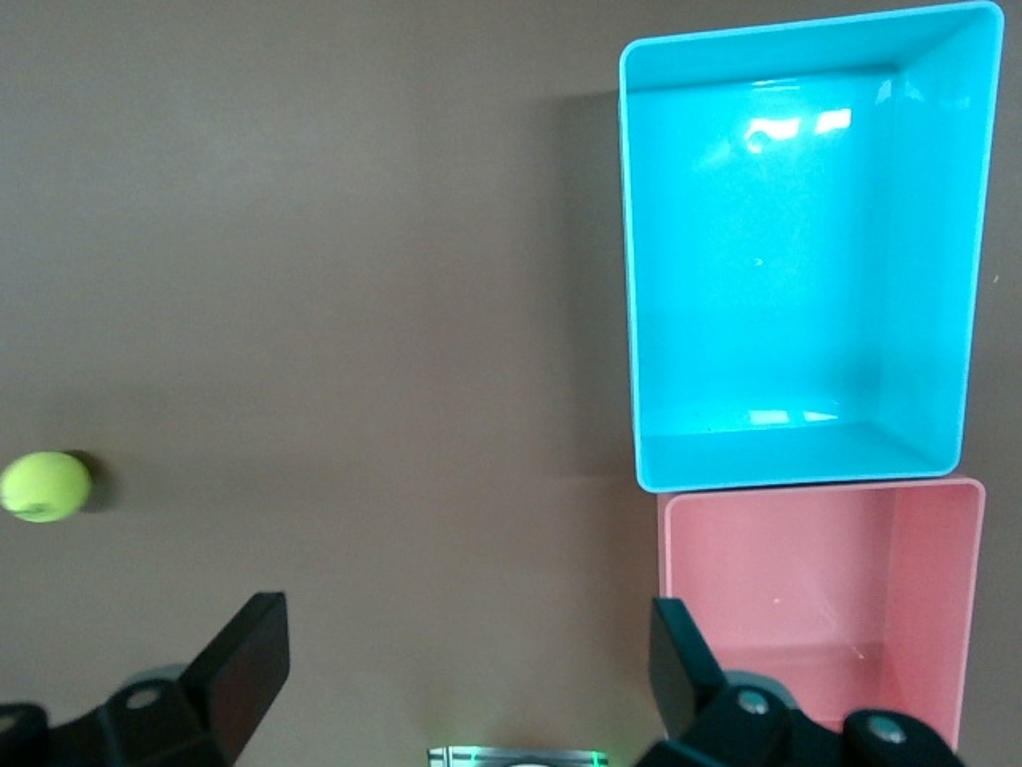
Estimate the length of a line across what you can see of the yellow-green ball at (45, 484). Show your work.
Physical size ≈ 6.4 cm
Opposite edges: (45, 453), (45, 521)
Size in pixels = 521 - 453 = 68 px
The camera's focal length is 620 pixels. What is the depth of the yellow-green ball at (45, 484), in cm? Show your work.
Depth = focal length · physical size / size in pixels = 620 · 6.4 / 68 = 58.4 cm
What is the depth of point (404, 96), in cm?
50.9
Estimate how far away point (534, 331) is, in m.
0.549
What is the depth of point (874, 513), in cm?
56.9
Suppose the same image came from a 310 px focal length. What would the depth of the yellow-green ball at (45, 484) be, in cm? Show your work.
Depth = focal length · physical size / size in pixels = 310 · 6.4 / 68 = 29.2 cm
